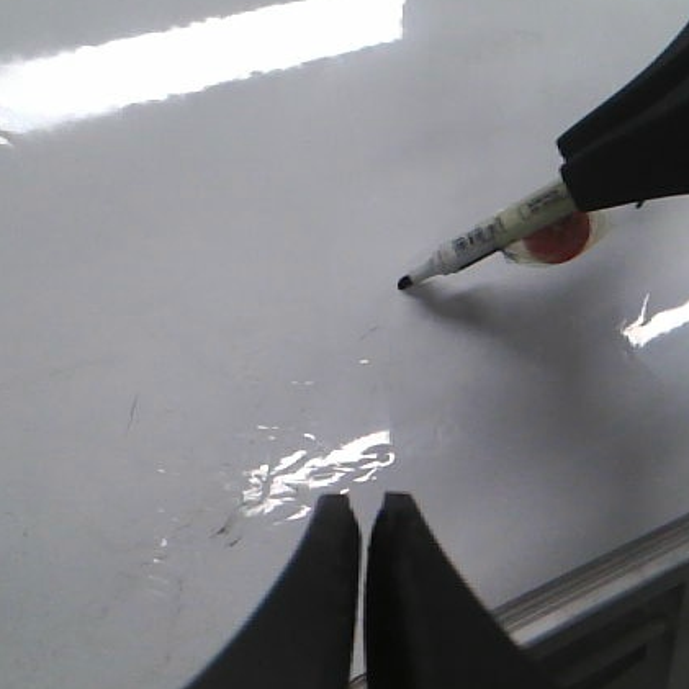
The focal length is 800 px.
Q1. Fingertips to the whiteboard at <85, 372>, what's the distance?
A1. 0.215 m.

